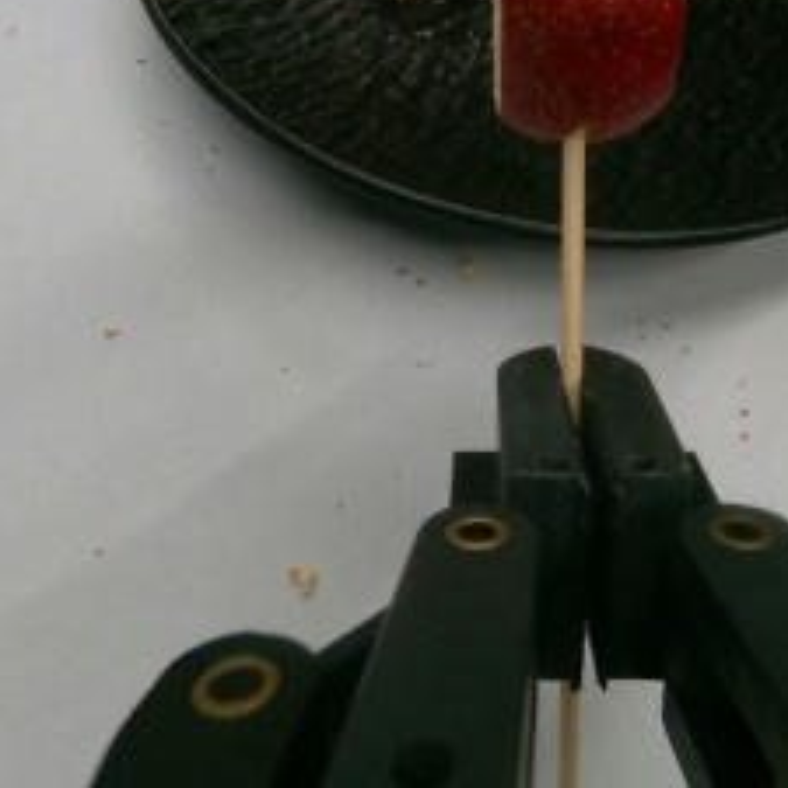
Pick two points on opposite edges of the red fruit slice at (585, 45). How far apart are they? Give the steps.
Physical span ≈ 2.2 cm
Opposite edges: (495, 45), (681, 45)
Span in the image = 681 − 495 = 186 px
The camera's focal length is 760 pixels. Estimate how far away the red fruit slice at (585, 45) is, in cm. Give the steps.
Depth = focal length × physical span / span in the image = 760 × 2.2 / 186 = 9.0 cm
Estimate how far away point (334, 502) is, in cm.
13.5
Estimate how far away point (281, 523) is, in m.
0.132
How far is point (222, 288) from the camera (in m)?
0.153
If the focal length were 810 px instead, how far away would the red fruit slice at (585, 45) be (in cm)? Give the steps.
Depth = focal length × physical span / span in the image = 810 × 2.2 / 186 = 9.6 cm
